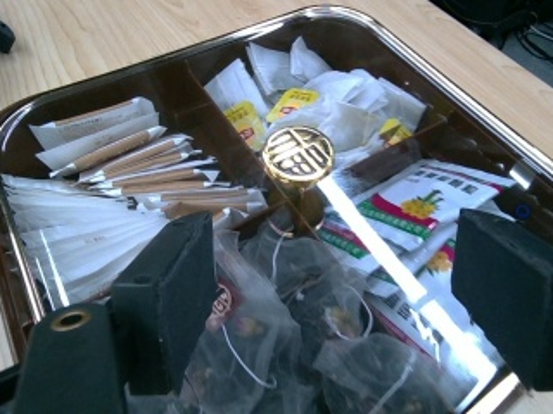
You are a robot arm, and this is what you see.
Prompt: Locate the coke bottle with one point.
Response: I can't spot any coke bottle.

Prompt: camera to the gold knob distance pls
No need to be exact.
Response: 21 cm

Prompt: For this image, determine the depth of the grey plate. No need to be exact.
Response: This image doesn't seem to have a grey plate in it.

